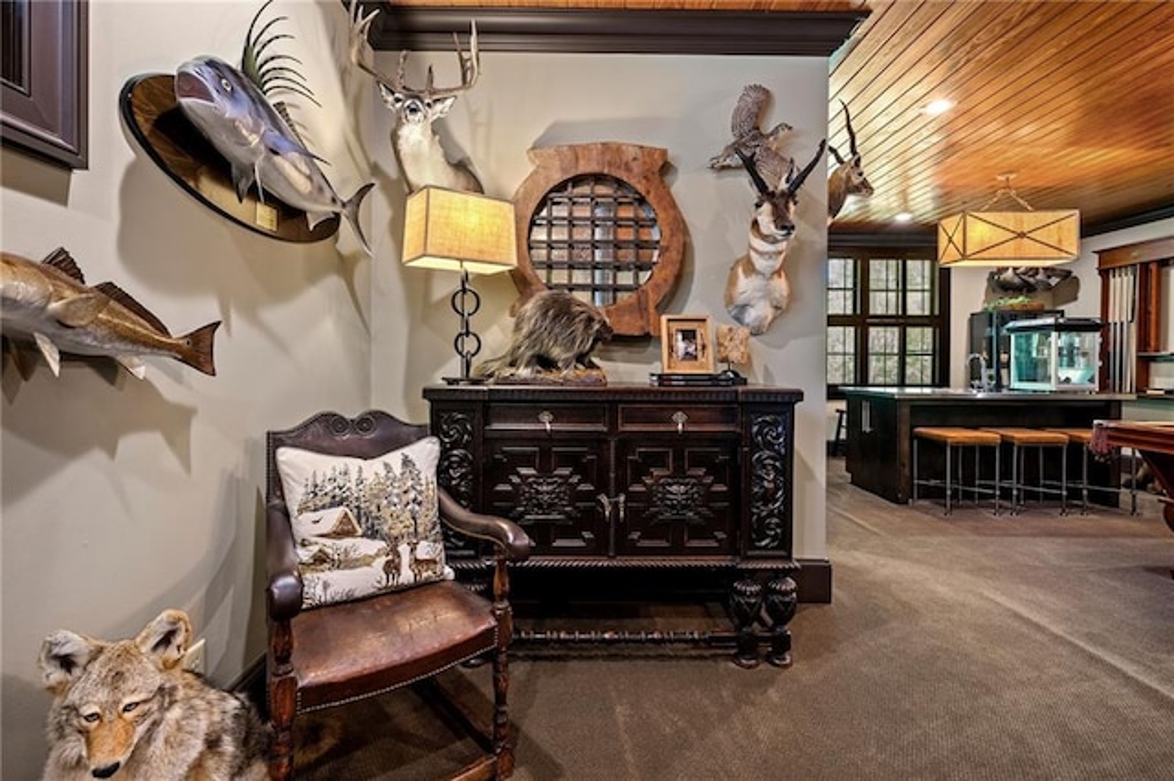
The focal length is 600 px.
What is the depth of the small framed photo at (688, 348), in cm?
253.9
